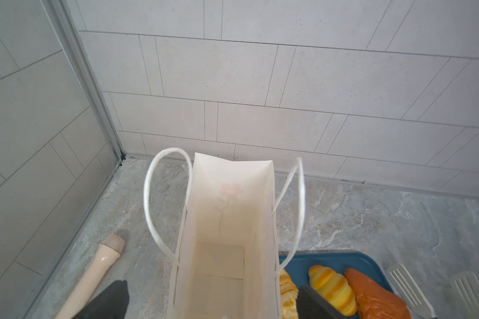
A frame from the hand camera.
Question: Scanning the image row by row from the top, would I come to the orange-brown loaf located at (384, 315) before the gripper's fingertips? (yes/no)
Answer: no

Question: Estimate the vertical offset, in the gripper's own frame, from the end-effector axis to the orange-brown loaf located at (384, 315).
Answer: down 10.5 in

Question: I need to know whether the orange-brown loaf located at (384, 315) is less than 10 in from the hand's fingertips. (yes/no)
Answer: no

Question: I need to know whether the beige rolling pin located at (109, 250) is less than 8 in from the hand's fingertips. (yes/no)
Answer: no

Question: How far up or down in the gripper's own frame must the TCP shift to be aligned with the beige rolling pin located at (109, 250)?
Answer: down 8.8 in

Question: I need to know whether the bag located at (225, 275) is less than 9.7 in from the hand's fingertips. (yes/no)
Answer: no

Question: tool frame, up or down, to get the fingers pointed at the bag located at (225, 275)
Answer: down

